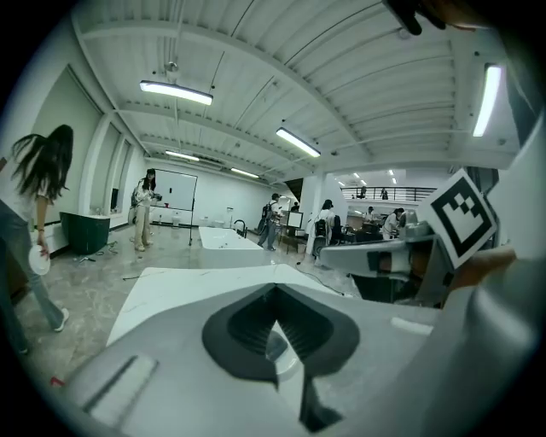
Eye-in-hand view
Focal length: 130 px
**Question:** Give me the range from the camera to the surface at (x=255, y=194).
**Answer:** 5.29 metres.

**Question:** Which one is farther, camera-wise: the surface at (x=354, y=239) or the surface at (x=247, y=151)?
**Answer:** The surface at (x=247, y=151).

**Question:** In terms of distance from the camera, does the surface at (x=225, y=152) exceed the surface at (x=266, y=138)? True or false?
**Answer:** True.

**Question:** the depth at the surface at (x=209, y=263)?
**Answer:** 1.32 metres.

